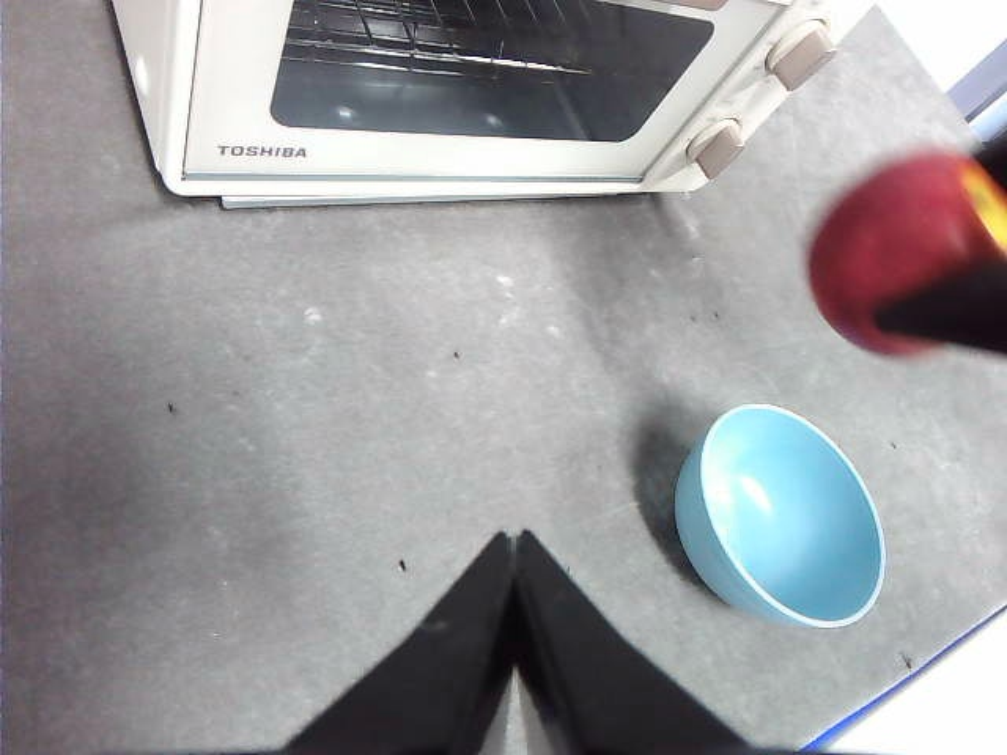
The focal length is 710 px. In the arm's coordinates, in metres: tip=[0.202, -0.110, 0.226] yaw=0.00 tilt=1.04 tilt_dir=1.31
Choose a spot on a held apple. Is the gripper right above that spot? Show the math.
Held apple: at (897, 243)
Going straight down, the gripper lands at: (309, 748)
Gap right in the image ~ 0.128 m
Gap up in the image ~ 0.119 m
Image right, in the arm's axes = (cos(yaw), sin(yaw)) = (cos(0.00), sin(0.00)) = (1.000, 0.000)
Image up, in the arm's axes = (-sin(yaw), cos(yaw)) = (0.000, 1.000)
Move = gap right * image right + gap up * image up = 0.128 * (1.000, 0.000) + 0.119 * (0.000, 1.000) = (0.128, 0.119) m
Goal = tip + move = (0.202, -0.110) + (0.128, 0.119) = (0.330, 0.009) m
Length of the move = sqrt(0.128**2 + 0.119**2) = 0.175 m
Lined up (within 0.02 m)? 0.175 >= 0.02, so no
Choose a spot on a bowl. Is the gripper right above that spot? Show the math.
Bowl: at (782, 513)
Going straight down, the gripper lands at: (309, 748)
Gap right in the image ~ 0.256 m
Gap up in the image ~ 0.138 m
Image right, in the arm's axes = (cos(yaw), sin(yaw)) = (cos(0.00), sin(0.00)) = (1.000, 0.000)
Image up, in the arm's axes = (-sin(yaw), cos(yaw)) = (0.000, 1.000)
Move = gap right * image right + gap up * image up = 0.256 * (1.000, 0.000) + 0.138 * (0.000, 1.000) = (0.256, 0.138) m
Goal = tip + move = (0.202, -0.110) + (0.256, 0.138) = (0.458, 0.028) m
Length of the move = sqrt(0.256**2 + 0.138**2) = 0.291 m
Lined up (within 0.02 m)? 0.291 >= 0.02, so no
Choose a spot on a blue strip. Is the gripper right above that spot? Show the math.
Blue strip: at (863, 714)
Going straight down, the gripper lands at: (309, 748)
Gap right in the image ~ 0.304 m
Gap up in the image ~ 0.034 m
Image right, in the arm's axes = (cos(yaw), sin(yaw)) = (cos(0.00), sin(0.00)) = (1.000, 0.000)
Image up, in the arm's axes = (-sin(yaw), cos(yaw)) = (0.000, 1.000)
Move = gap right * image right + gap up * image up = 0.304 * (1.000, 0.000) + 0.034 * (0.000, 1.000) = (0.304, 0.034) m
Goal = tip + move = (0.202, -0.110) + (0.304, 0.034) = (0.506, -0.076) m
Length of the move = sqrt(0.304**2 + 0.034**2) = 0.306 m
Lined up (within 0.02 m)? 0.306 >= 0.02, so no
